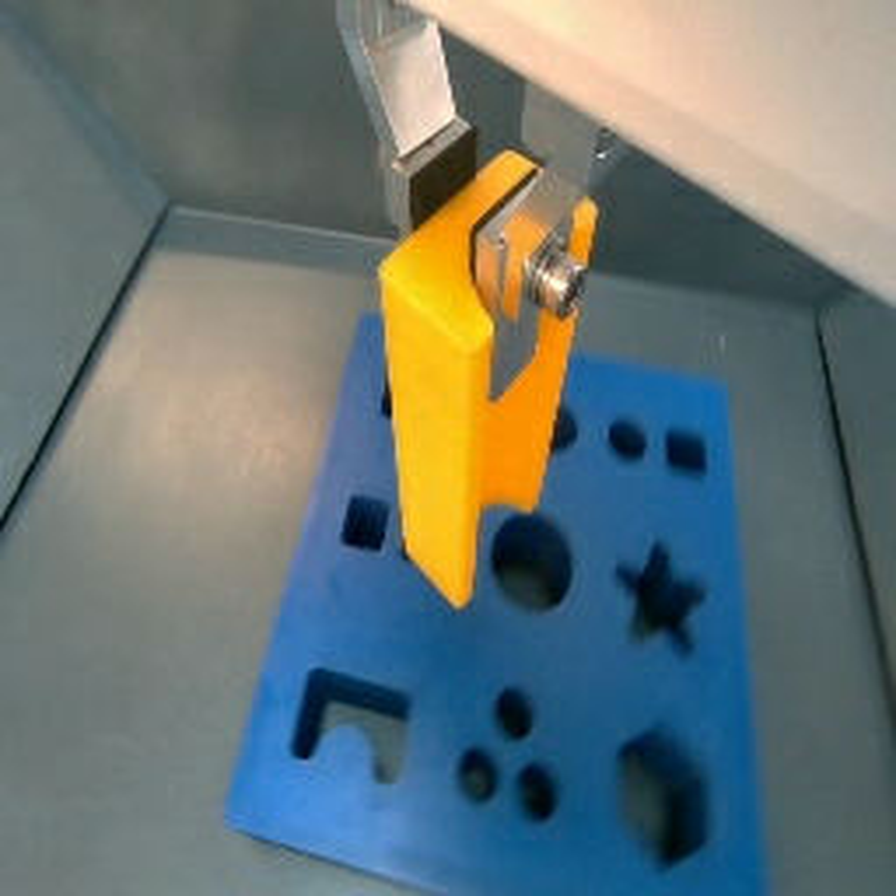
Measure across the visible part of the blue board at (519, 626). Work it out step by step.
Actual span ≈ 22.7 cm
Opposite edges: (287, 583), (748, 669)
Span in pixels = √((748 − 287)² + (669 − 583)²) = 469 px
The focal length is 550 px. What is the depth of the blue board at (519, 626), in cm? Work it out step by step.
Distance = focal length × actual span ÷ span in pixels = 550 × 22.7 ÷ 469 = 26.6 cm
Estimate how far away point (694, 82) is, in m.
0.064
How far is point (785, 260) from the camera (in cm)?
39.3
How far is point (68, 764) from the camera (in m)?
0.286
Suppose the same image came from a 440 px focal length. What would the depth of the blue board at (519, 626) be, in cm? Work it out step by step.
Distance = focal length × actual span ÷ span in pixels = 440 × 22.7 ÷ 469 = 21.3 cm
